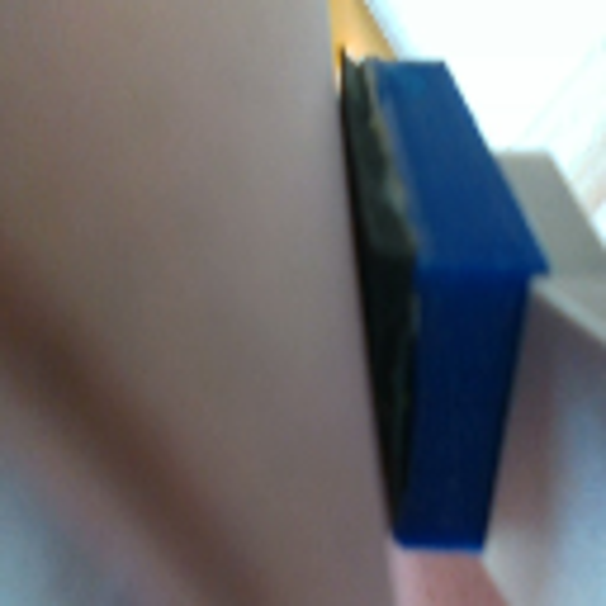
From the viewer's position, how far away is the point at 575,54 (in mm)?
347

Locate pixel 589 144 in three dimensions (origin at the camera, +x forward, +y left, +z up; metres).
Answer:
(0.370, -0.179, 0.074)

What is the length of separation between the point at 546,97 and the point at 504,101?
1.06 inches

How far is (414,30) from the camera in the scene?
0.325m

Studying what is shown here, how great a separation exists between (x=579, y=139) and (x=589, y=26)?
51 mm

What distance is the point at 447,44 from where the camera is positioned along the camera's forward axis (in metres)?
0.332

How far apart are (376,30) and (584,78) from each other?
133 mm

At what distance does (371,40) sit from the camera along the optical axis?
31.8 cm

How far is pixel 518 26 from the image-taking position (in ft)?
1.100

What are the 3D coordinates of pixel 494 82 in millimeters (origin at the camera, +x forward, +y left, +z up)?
(345, -111, 96)

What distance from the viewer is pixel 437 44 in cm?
33.1

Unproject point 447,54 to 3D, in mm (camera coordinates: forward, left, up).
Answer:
(333, -81, 105)

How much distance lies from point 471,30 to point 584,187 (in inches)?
4.55

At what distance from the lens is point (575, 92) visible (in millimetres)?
355

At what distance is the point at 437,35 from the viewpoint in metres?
0.329

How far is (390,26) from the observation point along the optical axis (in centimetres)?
32.2
